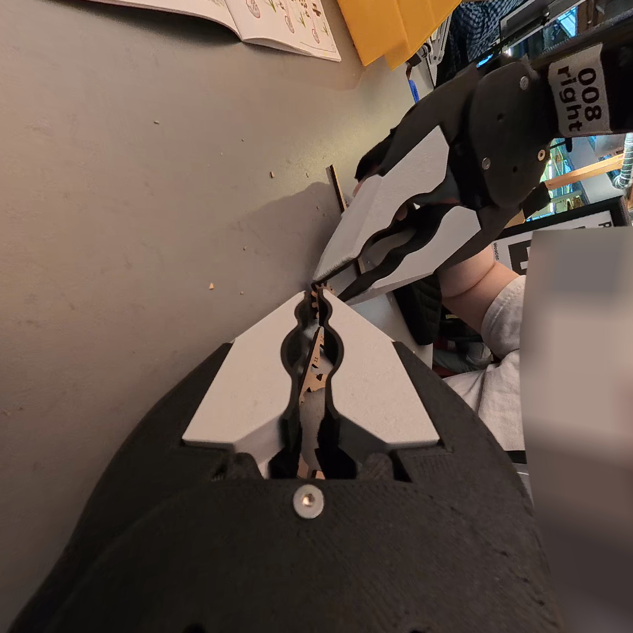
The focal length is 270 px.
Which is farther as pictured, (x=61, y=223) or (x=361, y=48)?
(x=361, y=48)

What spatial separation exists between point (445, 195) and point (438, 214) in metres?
0.031

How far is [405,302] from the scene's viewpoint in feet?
0.940

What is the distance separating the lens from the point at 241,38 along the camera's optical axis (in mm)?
148

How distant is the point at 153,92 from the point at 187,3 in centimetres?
4.8

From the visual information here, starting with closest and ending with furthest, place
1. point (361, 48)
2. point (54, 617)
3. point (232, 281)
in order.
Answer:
1. point (54, 617)
2. point (232, 281)
3. point (361, 48)

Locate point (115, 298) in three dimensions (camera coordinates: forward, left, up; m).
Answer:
(0.086, 0.065, 0.006)

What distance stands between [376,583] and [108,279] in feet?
0.337

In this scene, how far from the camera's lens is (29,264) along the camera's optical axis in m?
0.072

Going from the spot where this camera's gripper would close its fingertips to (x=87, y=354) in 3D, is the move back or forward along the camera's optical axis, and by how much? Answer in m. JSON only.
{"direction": "back", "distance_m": 0.074}

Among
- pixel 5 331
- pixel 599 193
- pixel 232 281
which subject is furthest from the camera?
pixel 599 193

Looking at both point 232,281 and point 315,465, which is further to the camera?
point 315,465

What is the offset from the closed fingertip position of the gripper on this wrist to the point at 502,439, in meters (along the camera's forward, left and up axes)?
(0.141, -0.207, -0.151)

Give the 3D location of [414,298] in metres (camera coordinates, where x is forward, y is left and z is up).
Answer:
(0.282, -0.104, 0.019)

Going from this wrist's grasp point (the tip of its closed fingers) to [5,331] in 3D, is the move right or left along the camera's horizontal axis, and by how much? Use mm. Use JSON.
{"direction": "left", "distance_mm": 78}

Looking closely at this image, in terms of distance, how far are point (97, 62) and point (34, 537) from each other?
0.144 metres

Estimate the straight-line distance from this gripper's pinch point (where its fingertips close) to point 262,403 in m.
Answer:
0.089

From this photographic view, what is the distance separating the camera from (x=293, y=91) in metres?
0.187

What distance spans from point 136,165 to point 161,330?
0.061 m

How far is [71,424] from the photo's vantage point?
7.4 centimetres

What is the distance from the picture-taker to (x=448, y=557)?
0.043m

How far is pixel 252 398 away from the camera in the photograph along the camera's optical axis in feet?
0.247

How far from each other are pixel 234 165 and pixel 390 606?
161 mm

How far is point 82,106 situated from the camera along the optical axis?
0.086 metres

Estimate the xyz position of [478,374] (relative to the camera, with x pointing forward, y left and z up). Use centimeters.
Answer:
(36.2, -22.2, -7.9)

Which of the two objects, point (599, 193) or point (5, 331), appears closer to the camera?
point (5, 331)

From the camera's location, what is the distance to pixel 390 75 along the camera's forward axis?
15.74 inches
